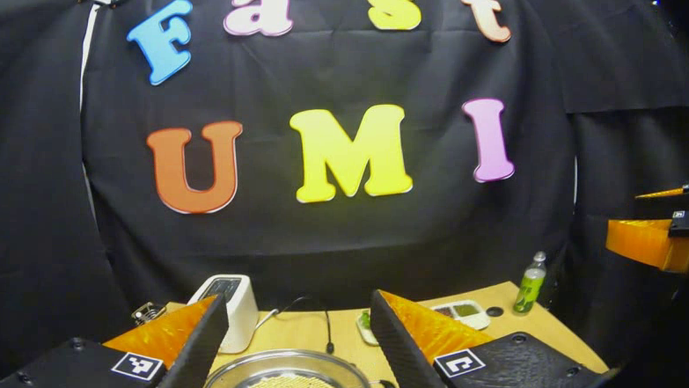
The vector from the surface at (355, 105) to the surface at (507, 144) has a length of 52.6 cm.
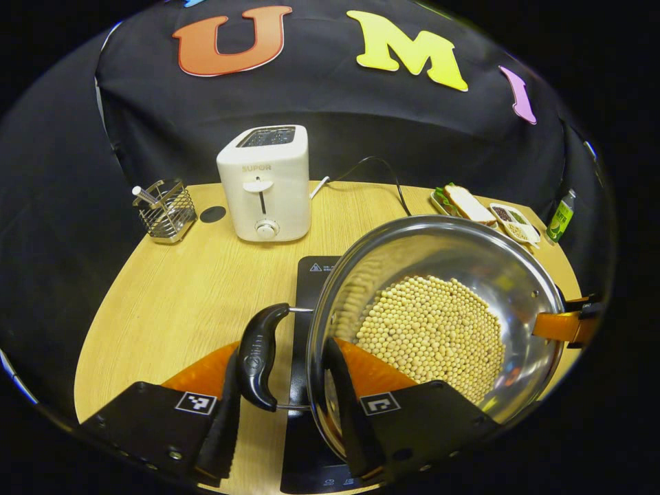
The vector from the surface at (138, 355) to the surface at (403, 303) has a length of 31.8 cm.
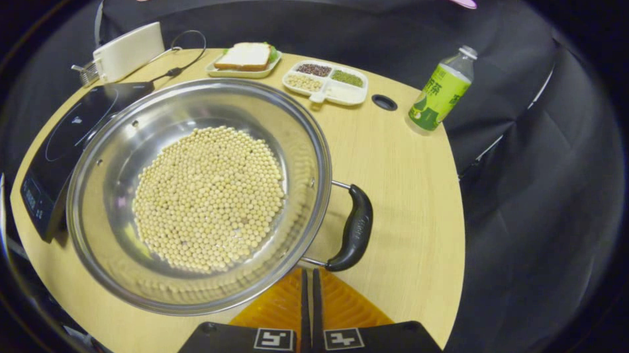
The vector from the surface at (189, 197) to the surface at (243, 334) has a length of 18.3 cm.
